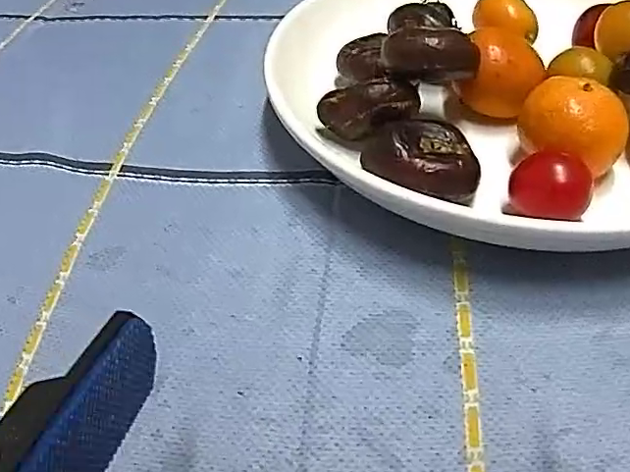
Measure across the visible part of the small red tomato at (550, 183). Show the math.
True size ≈ 3.1 cm
Edge pixels: (510, 180), (592, 188)
Apparent size = sqrt((592 - 510)^2 + (188 - 180)^2) = 82 px
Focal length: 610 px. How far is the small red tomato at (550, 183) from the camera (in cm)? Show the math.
Depth = focal length * true size / apparent size = 610 * 3.1 / 82 = 23.1 cm
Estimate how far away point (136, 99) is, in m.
0.313
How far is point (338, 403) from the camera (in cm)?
17.7
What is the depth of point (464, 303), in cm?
21.0
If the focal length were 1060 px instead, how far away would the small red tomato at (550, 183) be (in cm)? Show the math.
Depth = focal length * true size / apparent size = 1060 * 3.1 / 82 = 40.1 cm
